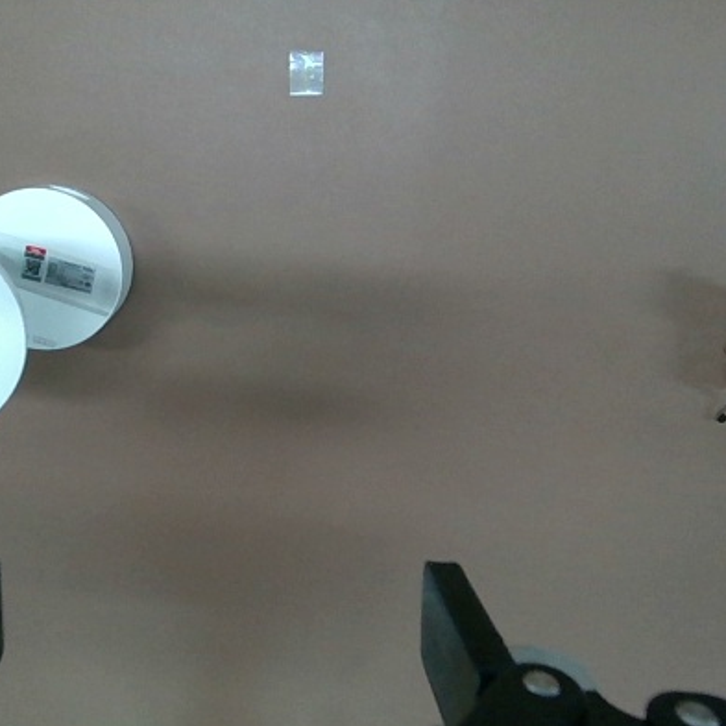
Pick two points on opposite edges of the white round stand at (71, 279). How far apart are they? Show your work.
Physical span: about 11.3 cm
Edge pixels: (22, 188), (99, 329)
Span in pixels = sqrt((99 - 22)^2 + (329 - 188)^2) = 161 px
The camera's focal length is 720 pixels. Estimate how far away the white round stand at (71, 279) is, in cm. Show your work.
Depth = focal length * physical span / span in pixels = 720 * 11.3 / 161 = 50.5 cm
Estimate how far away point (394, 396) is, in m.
0.563
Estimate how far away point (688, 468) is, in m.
0.572
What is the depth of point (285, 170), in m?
0.524
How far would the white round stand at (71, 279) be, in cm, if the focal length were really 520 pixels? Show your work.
Depth = focal length * physical span / span in pixels = 520 * 11.3 / 161 = 36.5 cm
